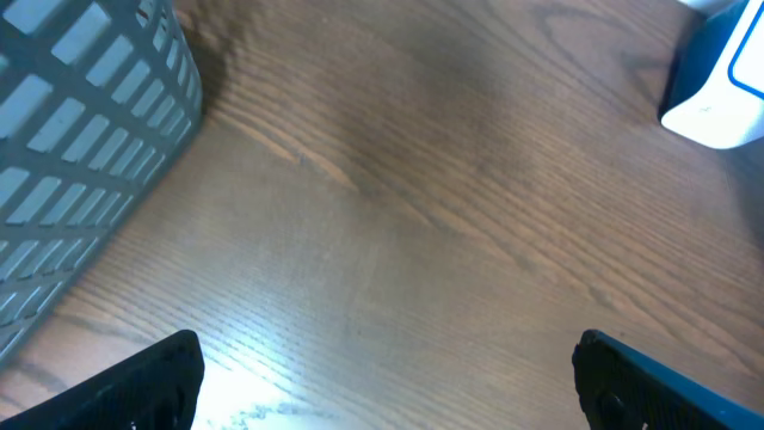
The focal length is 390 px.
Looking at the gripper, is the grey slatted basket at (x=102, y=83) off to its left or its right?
left

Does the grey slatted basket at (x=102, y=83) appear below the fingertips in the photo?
no

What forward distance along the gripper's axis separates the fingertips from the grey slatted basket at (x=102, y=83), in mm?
111

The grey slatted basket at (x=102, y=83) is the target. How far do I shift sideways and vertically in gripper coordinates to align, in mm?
left 127, up 50

